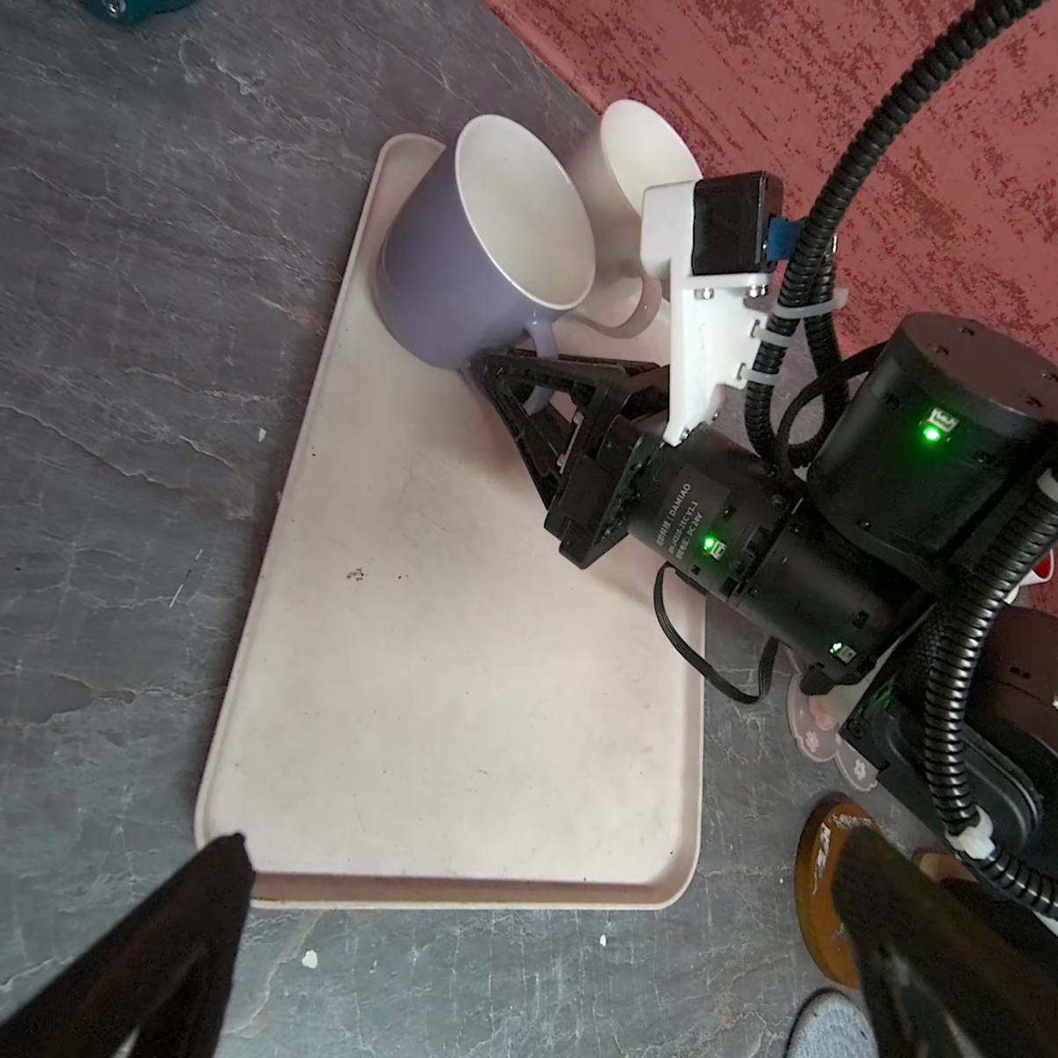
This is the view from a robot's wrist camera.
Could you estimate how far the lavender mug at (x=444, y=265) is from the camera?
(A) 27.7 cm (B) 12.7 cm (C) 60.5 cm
(A)
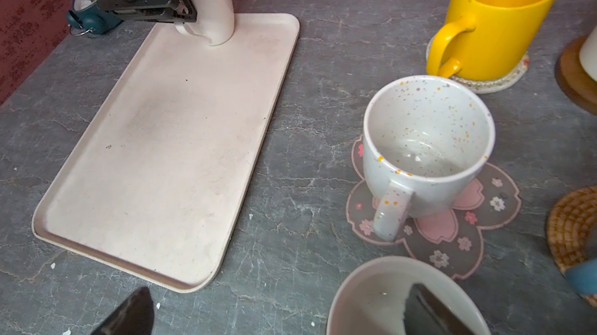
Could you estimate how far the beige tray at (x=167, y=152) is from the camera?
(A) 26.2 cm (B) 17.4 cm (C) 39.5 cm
(C)
